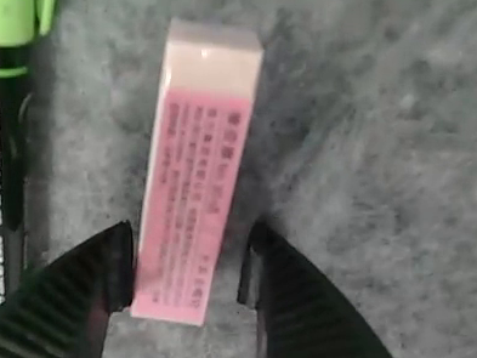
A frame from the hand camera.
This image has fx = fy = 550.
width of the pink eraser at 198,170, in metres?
around 0.016 metres
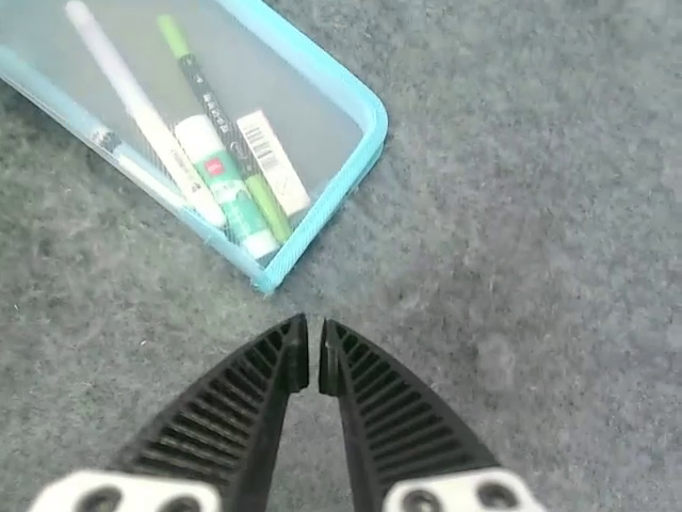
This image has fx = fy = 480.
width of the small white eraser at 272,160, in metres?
around 0.017 metres
